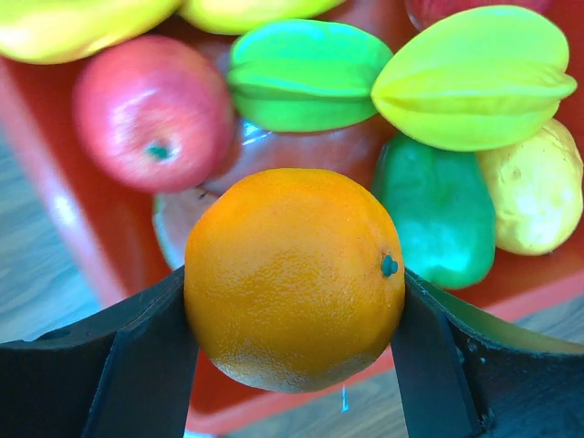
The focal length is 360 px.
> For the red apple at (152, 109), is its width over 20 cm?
No
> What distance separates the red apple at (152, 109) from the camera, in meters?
0.154 m or so.
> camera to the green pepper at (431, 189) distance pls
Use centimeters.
Around 18.2 cm.
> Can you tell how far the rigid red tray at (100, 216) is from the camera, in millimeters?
175 mm, roughly.
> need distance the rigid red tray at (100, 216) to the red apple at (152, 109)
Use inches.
It's about 2.4 in.
